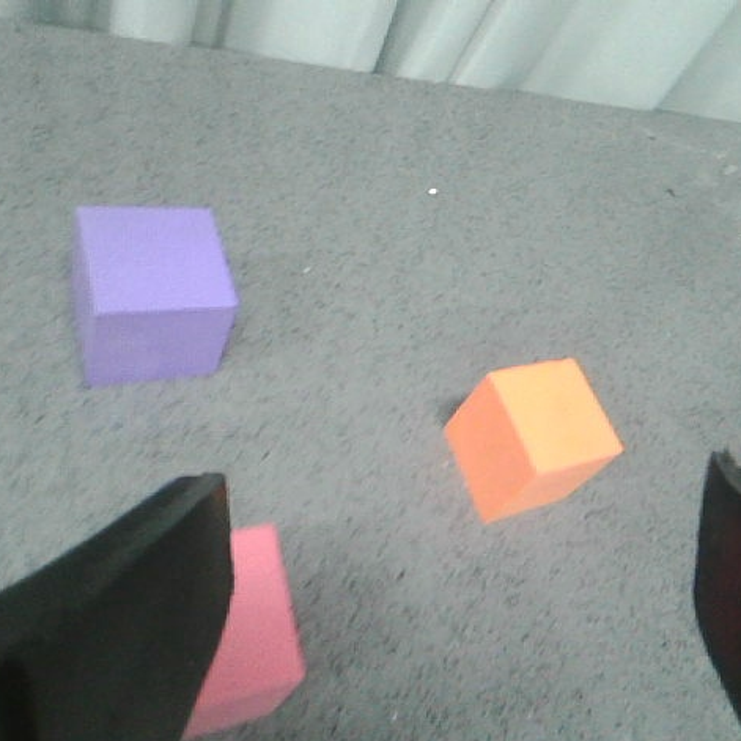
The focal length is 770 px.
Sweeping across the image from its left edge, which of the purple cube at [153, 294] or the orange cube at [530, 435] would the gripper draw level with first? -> the purple cube
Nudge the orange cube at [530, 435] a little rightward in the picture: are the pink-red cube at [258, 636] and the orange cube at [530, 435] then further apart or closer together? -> further apart
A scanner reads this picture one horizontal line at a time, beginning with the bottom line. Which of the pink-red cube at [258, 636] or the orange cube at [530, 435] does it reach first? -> the pink-red cube
